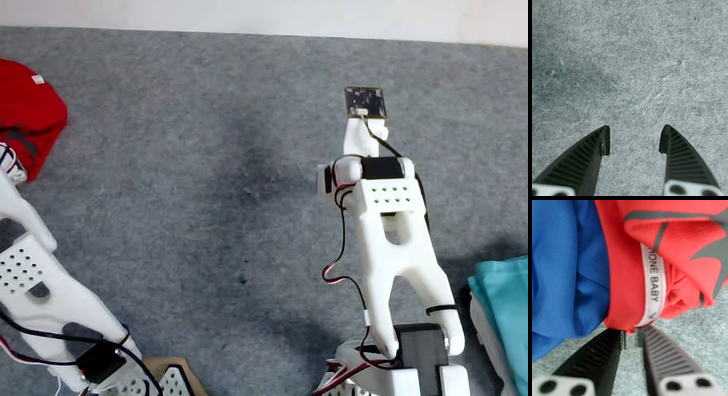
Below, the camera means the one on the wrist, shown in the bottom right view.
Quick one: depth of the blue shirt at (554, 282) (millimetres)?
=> Around 99 mm.
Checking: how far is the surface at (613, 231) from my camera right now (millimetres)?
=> Roughly 92 mm from the viewpoint.
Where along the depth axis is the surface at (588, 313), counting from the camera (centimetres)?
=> The camera is 10.9 cm from the surface at (588, 313).
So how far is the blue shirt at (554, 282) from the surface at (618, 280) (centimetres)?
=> My estimate is 3.4 cm.
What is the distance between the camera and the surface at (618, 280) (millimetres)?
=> About 96 mm.
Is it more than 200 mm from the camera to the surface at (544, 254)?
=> nope
